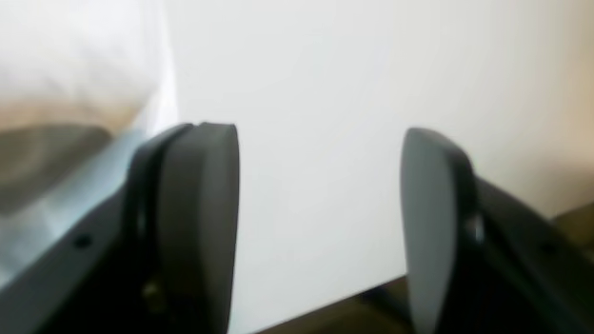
(1) Looking at this photo, what's the depth of the surface at column 346, row 100 (cm)? Just the number.
Solution: 27.7
(2) how far between the surface at column 77, row 275 and the surface at column 14, row 113
Give it in cm. Just the number.
Solution: 10.3
(3) Depth of the surface at column 48, row 10 from the viewer (cm)? Just the number.
Solution: 15.5
(4) the surface at column 77, row 275 further than 5 centimeters from cam
Return a boolean.
Solution: true
(5) What is the depth value of the surface at column 265, row 122 (cm)? Just the number.
Solution: 23.6
